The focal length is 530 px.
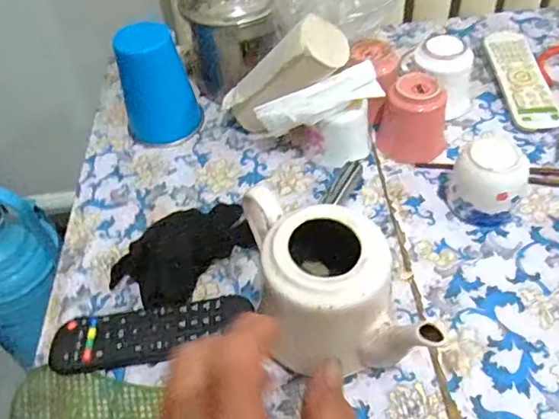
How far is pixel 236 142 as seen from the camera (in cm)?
55.2

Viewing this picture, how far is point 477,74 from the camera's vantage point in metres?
0.595

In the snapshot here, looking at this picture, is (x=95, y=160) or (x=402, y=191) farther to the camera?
(x=95, y=160)

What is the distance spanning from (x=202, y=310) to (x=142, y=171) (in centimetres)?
19.5

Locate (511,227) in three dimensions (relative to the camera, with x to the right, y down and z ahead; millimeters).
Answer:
(198, 15, 452)

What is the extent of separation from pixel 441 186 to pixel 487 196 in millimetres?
64

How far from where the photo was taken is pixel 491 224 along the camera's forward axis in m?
0.453

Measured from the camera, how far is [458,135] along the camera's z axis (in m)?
0.532

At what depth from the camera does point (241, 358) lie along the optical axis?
232 mm

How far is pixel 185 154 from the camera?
0.546 metres

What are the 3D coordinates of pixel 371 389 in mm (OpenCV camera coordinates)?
(64, 127, 372)

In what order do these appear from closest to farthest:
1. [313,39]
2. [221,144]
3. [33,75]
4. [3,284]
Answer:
[313,39]
[221,144]
[3,284]
[33,75]

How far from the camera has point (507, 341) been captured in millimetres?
386

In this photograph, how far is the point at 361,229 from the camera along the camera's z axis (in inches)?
13.38

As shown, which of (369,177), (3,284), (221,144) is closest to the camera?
(369,177)

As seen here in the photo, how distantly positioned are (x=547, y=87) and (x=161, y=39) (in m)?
0.395

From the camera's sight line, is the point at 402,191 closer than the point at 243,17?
Yes

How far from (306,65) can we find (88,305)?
270mm

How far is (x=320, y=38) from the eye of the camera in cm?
45.3

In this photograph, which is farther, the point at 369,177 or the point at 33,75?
the point at 33,75

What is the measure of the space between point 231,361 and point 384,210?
0.916ft

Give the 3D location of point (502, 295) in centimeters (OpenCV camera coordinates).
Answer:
(17.2, 6.6, 41.0)

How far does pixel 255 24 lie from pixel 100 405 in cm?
37.9
